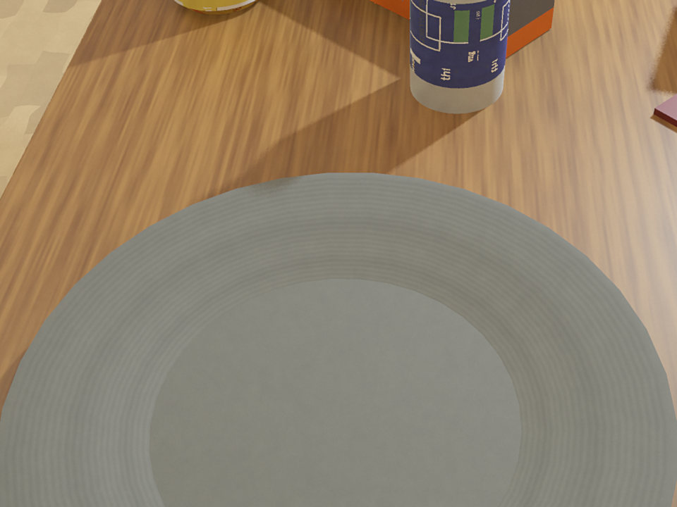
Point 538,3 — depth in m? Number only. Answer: 0.476
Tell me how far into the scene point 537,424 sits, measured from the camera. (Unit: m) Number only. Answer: 0.320
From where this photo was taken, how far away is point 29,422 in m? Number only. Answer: 0.320
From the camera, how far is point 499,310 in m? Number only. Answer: 0.354
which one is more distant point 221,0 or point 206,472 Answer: point 221,0
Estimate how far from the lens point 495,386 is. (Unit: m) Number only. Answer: 0.334
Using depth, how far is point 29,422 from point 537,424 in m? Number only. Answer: 0.175
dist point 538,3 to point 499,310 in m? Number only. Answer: 0.198
